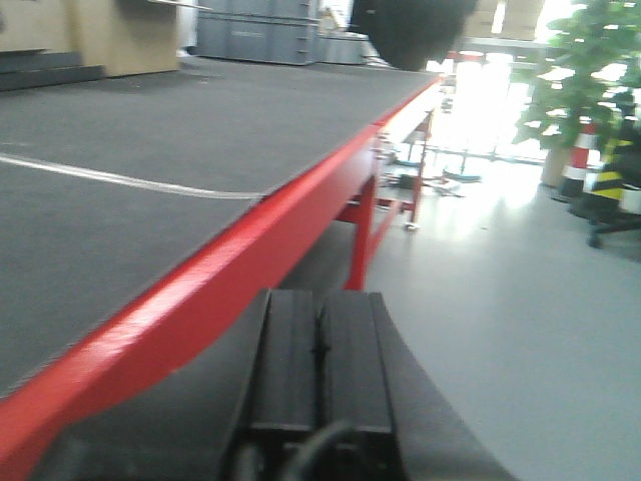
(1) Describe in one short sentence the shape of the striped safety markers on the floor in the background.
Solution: They are tall and taper towards the top, like cones.
(2) Tell me which of the point at (238,116) and the point at (130,172) sits nearer to the lens.
Solution: the point at (130,172)
(3) Given the point at (480,385) and the point at (496,310), return the one farther from the camera.
Solution: the point at (496,310)
(4) Which sits in front relative to the camera, the spot at (150,130) or the point at (142,238)?
Solution: the point at (142,238)
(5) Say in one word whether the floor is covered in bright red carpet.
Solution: No
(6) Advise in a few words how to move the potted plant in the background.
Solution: Lift it by its pot.
